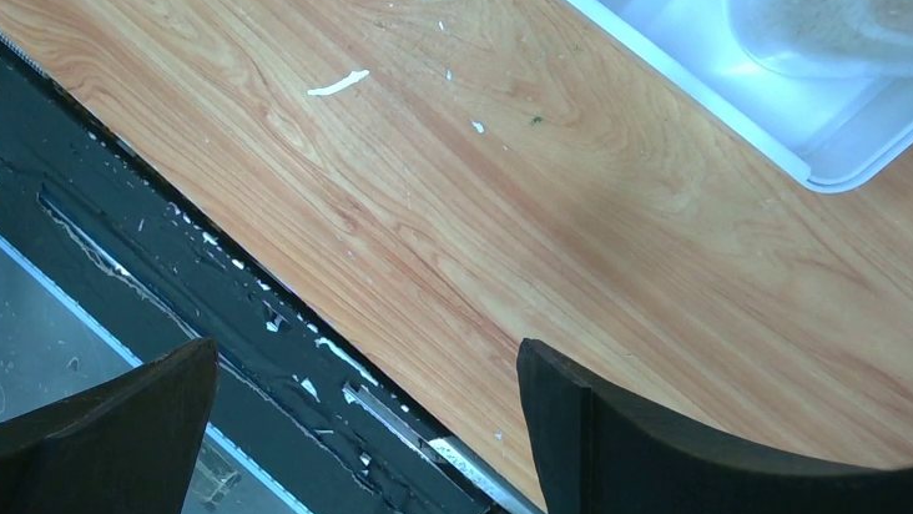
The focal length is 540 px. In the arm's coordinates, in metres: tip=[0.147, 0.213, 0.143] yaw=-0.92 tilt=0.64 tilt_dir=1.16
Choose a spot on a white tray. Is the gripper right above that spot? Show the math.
White tray: pixel (830, 125)
Where the gripper would land: (465, 242)
Gap right in the image: about 0.135 m
Gap up in the image: about 0.058 m
Image right, in the arm's axes = (cos(yaw), sin(yaw)) = (cos(-0.92), sin(-0.92)) = (0.606, -0.796)
Image up, in the arm's axes = (-sin(yaw), cos(yaw)) = (0.796, 0.606)
Move = gap right * image right + gap up * image up = 0.135 * (0.606, -0.796) + 0.058 * (0.796, 0.606) = (0.128, -0.072) m
Goal = tip + move = (0.147, 0.213) + (0.128, -0.072) = (0.275, 0.141) m
Length of the move = sqrt(0.128^2 + (-0.072)^2) = 0.147 m
Lined up (within 0.02 m)? 0.147 >= 0.02, so no
